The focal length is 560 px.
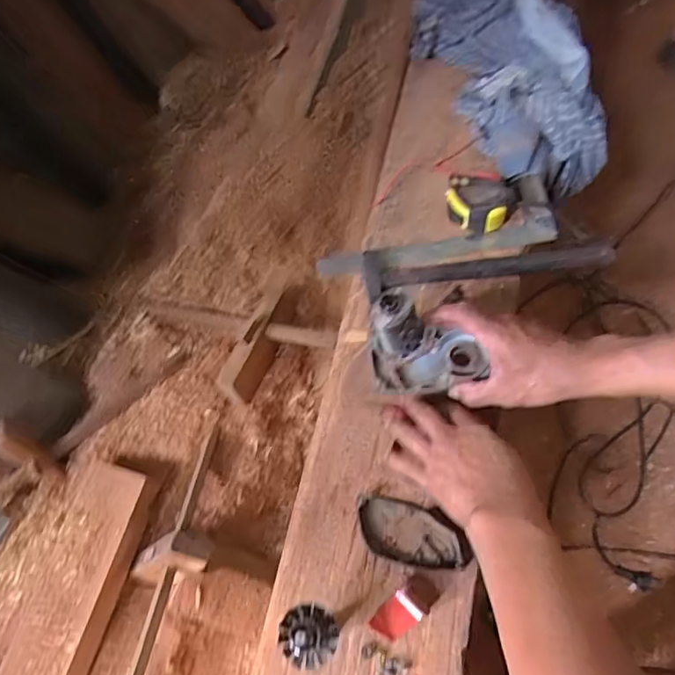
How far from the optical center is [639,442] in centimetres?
129.5

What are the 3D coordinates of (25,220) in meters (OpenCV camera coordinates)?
(-0.615, -0.230, 1.088)

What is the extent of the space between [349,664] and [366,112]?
935 mm

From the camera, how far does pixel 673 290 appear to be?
1.615m

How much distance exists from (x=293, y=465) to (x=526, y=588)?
0.455 meters

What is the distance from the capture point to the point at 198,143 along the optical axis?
1.102m

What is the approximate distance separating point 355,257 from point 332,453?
0.869ft

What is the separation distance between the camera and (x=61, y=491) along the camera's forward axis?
2.552 ft

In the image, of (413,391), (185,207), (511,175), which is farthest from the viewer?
(185,207)

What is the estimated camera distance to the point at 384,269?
72.1 centimetres

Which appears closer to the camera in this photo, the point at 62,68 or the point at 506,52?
the point at 506,52

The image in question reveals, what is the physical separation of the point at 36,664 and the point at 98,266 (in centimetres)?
76.5

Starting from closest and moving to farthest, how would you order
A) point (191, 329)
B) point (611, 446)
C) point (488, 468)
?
point (488, 468)
point (191, 329)
point (611, 446)

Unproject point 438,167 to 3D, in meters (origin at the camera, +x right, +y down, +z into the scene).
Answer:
(0.132, -0.224, 0.768)

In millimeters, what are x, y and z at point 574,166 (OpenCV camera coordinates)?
(316, -227, 785)

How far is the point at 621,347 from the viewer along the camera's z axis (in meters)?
0.522

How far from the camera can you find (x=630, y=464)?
1.283 metres

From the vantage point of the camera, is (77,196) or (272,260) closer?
(272,260)

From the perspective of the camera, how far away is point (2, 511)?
0.761 m

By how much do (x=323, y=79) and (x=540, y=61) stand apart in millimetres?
476

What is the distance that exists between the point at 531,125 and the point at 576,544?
94.4 centimetres

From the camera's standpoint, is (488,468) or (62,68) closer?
(488,468)

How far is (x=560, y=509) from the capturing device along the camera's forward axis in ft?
4.153
